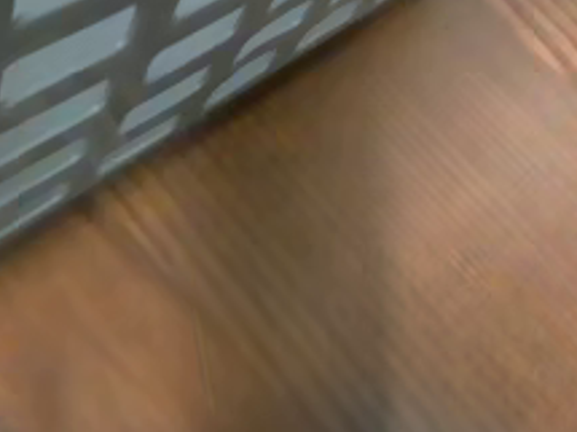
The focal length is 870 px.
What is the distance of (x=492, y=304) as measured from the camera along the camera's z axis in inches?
11.29

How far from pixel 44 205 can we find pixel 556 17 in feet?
0.798

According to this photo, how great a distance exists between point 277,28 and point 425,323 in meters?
0.108

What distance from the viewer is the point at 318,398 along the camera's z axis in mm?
252

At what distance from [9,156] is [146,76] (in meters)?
0.034

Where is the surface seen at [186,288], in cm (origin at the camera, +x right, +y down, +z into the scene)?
(-3.0, 2.1, 25.4)

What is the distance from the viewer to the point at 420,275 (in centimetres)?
28.3

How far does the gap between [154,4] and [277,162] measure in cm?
14.3

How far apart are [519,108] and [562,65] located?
34mm

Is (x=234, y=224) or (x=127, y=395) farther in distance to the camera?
(x=234, y=224)

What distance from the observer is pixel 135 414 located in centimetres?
23.2

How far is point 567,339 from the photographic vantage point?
29.0cm

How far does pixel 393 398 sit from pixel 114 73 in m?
0.142

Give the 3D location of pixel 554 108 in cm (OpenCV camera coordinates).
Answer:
(9.8, -4.0, 33.8)

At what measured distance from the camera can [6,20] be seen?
0.113 m

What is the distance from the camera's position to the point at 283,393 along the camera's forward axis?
24.9 cm

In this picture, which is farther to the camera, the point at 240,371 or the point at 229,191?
the point at 229,191

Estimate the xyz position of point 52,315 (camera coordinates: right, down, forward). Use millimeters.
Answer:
(-66, 28, 237)

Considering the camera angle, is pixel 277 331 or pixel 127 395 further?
pixel 277 331

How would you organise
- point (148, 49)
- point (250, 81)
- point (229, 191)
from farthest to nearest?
1. point (229, 191)
2. point (250, 81)
3. point (148, 49)

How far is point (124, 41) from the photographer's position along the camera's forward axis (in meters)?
0.150

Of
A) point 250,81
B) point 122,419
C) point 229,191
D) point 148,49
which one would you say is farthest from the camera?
point 229,191

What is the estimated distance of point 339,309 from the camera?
0.267 metres
